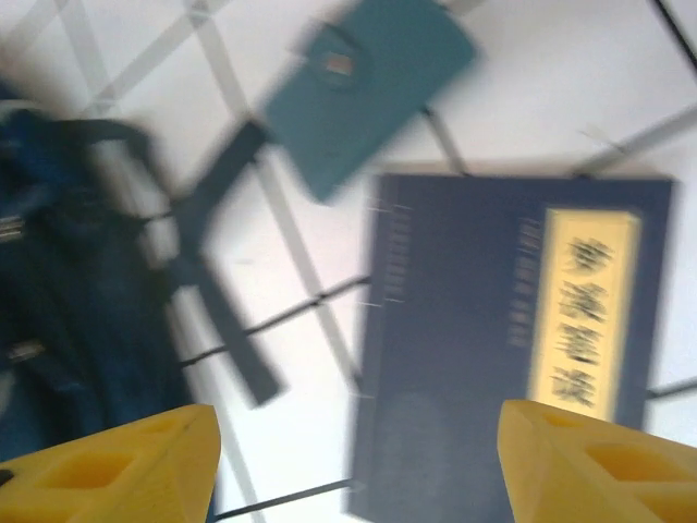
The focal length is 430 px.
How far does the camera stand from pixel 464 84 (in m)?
0.209

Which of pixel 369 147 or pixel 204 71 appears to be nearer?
pixel 369 147

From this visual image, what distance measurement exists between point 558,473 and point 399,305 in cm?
15.4

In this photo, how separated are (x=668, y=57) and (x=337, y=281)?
0.179 metres

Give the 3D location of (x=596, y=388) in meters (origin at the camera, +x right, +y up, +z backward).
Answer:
(0.106, -0.052, -0.182)

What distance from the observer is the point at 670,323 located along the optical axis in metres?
0.178

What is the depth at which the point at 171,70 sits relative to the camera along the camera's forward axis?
0.285m

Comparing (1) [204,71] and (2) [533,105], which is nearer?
(2) [533,105]

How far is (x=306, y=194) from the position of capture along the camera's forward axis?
0.247m

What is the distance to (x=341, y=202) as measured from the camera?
23.8 cm

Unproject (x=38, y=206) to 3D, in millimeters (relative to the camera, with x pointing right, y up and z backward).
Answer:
(-196, 38, -270)

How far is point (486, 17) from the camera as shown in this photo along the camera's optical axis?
20.3 centimetres

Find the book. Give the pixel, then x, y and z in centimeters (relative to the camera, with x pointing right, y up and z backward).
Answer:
[490,349], at (6.6, -3.9, -20.0)

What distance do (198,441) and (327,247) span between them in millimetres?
166

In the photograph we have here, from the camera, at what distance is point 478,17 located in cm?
20.4

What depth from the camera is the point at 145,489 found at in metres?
0.064

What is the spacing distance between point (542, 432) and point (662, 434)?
0.152 metres

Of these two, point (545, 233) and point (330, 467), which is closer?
point (545, 233)
